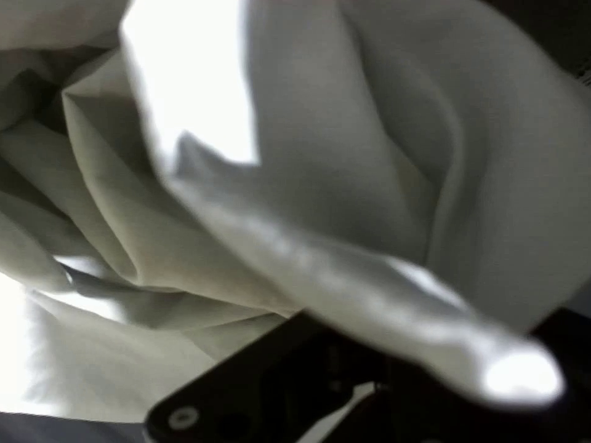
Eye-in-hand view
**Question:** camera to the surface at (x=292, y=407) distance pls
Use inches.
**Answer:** about 4.1in

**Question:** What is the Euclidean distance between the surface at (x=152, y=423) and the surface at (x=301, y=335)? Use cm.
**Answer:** about 3.9cm

